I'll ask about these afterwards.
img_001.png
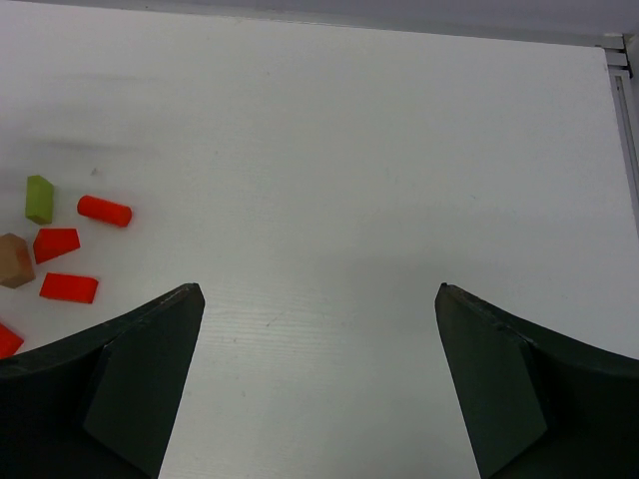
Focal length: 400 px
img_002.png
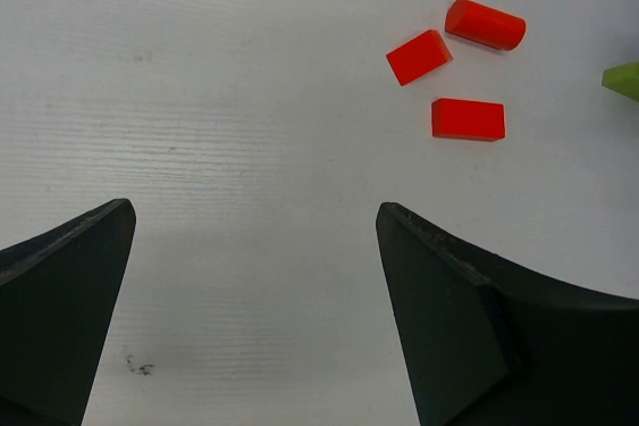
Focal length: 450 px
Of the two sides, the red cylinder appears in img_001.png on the left.
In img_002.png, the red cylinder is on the right.
